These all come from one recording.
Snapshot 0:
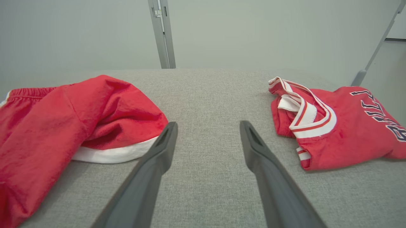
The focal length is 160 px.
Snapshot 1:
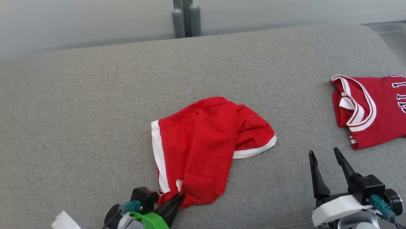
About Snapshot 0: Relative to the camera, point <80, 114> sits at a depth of 7 inches.
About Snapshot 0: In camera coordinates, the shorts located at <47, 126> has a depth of 7 inches.
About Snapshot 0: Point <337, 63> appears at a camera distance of 29 inches.
